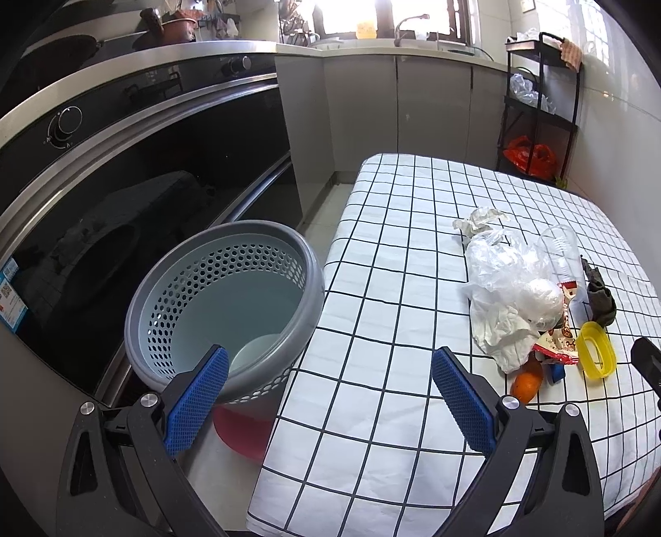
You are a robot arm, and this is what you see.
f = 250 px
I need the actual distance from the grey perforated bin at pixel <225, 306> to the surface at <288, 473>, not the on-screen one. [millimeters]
330 mm
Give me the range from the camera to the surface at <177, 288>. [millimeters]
350 mm
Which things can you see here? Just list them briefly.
Basket, checked tabletop, crumpled plastic, snack wrapper, yellow ring, shelf rack, cabinets, faucet
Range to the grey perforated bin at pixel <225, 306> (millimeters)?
424 mm
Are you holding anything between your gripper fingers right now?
No, they're empty.
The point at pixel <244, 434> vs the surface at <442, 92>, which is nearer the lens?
The point at pixel <244, 434>
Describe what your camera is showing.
Your two blue-padded gripper fingers are open in a kitchen, facing a table with a black-and-white grid cover that holds crumpled plastic and other small items, with a grey perforated basket to the left.
